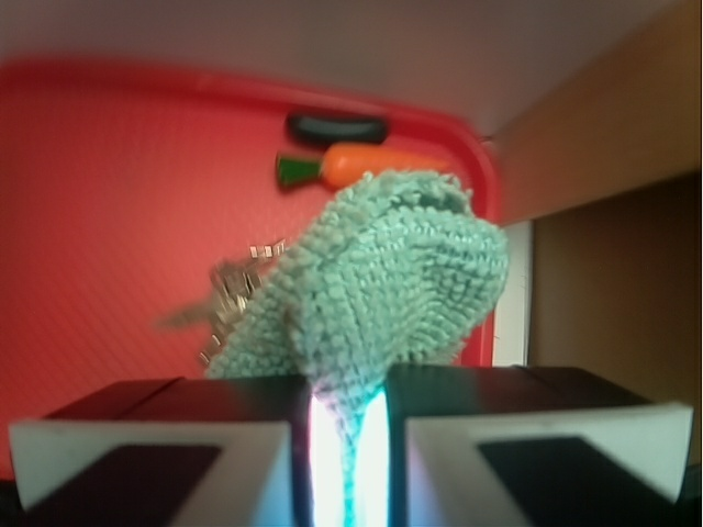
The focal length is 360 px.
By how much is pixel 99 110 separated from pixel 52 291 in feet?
0.40

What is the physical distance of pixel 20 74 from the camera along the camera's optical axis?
206 mm

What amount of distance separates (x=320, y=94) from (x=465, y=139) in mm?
106

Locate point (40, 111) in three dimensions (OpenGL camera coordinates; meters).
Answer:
(-0.192, 0.103, -0.218)

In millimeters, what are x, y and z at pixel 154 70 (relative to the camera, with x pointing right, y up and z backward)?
(-113, 125, -219)

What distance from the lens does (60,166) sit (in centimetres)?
22.0

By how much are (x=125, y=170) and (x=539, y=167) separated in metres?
0.27

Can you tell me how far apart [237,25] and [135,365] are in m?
0.21

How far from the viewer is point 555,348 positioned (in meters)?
0.26

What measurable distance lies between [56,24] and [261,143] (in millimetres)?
136

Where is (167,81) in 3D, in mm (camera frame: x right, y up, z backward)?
(-106, 120, -224)

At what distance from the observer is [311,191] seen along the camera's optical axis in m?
0.25

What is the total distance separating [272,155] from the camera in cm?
24.5

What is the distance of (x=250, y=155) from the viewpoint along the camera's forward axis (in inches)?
9.56

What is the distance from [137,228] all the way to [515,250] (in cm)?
27.0

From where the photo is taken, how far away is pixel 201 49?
0.21m

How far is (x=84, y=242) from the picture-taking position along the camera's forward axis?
220 mm

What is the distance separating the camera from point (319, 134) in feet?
0.76
